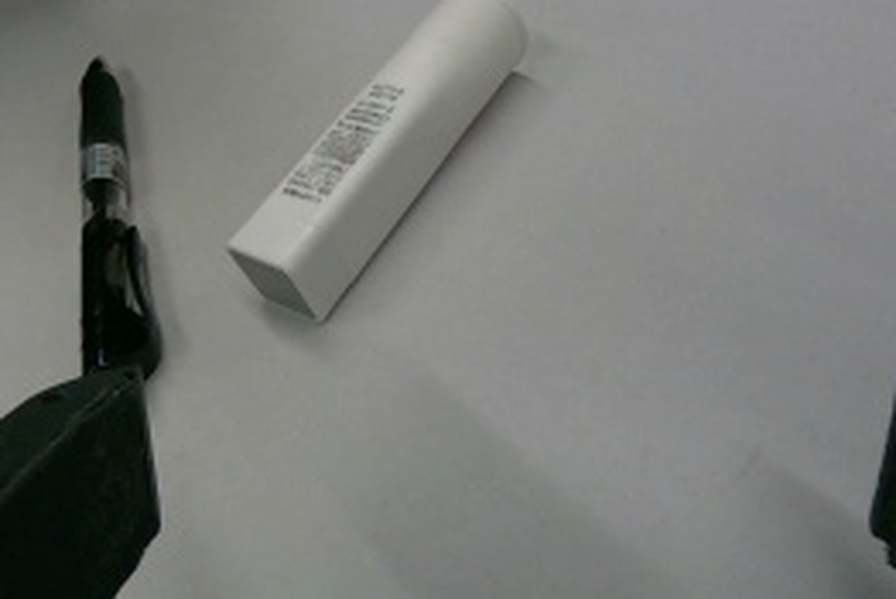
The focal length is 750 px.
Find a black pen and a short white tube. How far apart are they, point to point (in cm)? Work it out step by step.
Black pen: at (121, 320), depth ~ 16.3 cm
Short white tube: at (309, 237), depth ~ 14.8 cm
Gap across the image ~ 4.7 cm
Depth gap = 16.3 - 14.8 = 1.5 cm
Straight-line distance = sqrt(gap across the image**2 + depth gap**2) = sqrt(4.7**2 + 1.5**2) = 4.9 cm
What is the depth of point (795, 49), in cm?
17.2
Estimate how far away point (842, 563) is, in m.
0.107
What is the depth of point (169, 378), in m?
0.161
